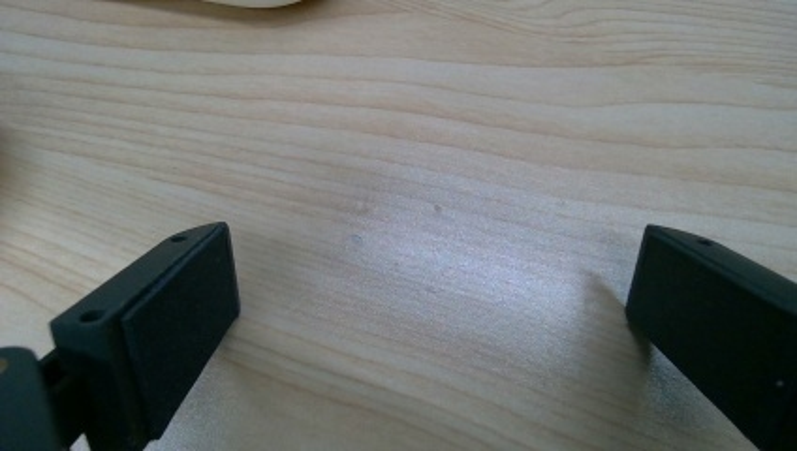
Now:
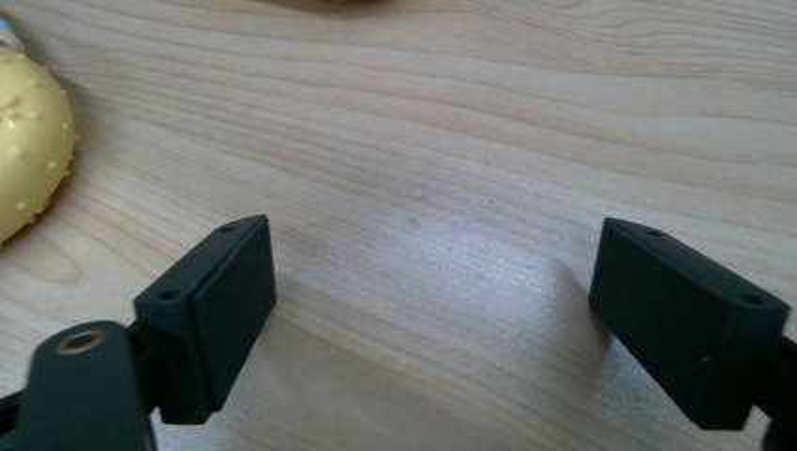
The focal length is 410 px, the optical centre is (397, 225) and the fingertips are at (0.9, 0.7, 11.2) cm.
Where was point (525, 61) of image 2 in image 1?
[465, 58]
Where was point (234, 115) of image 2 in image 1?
[160, 138]
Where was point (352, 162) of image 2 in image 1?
[289, 179]
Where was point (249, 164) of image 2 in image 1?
[177, 189]
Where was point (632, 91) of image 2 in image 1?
[577, 82]
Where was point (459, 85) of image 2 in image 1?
[398, 88]
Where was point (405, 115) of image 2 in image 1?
[342, 124]
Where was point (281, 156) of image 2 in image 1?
[212, 178]
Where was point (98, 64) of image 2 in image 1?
[7, 92]
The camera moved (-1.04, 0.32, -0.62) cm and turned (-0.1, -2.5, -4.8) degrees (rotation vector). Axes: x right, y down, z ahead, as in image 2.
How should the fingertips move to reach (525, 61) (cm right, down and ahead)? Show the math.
Same point in image 1: (465, 58)
Lens distortion: small
Corrected for the turn = (465, 58) rotated by (0.1, 2.5, 4.8) degrees = (498, 63)
Parallax in x = 498 - 525 = -27 px
Pixels from centre = 498 - 397 = 101 px
Depth = (focal length * move right - pixels from centre * move ahead) / parallax = (410 * (-1.04) - 101 * (-0.62)) / (-27) = (-426.4 - (-62.62)) / (-27) = -363.78 / (-27) = 13.5 cm
Right of the camera = (x - centre x) * depth / focal length = (525 - 397) * 13.5 / 410 = 4.2 cm
Down from the camera = (y - centre y) * depth / focal length = (61 - 225) * 13.5 / 410 = -5.4 cm
Offset = (right, down, depth) - fingertips = (4.2, -5.4, 13.5) - (0.9, 0.7, 11.2) = (3.3, -6.1, 2.3) cm
Between the fingers? no
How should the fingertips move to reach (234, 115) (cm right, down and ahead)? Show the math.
Same point in image 1: (160, 138)
Lens distortion: small
Corrected for the turn = (160, 138) rotated by (0.1, 2.5, 4.8) degrees = (191, 121)
Parallax in x = 191 - 234 = -43 px
Pixels from centre = 191 - 397 = -206 px
Depth = (focal length * move right - pixels from centre * move ahead) / parallax = (410 * (-1.04) - (-206) * (-0.62)) / (-43) = (-426.4 - 127.72) / (-43) = -554.12 / (-43) = 12.9 cm
Right of the camera = (x - centre x) * depth / focal length = (234 - 397) * 12.9 / 410 = -5.1 cm
Down from the camera = (y - centre y) * depth / focal length = (115 - 225) * 12.9 / 410 = -3.5 cm
Offset = (right, down, depth) - fingertips = (-5.1, -3.5, 12.9) - (0.9, 0.7, 11.2) = (-6.0, -4.2, 1.7) cm
Between the fingers? no
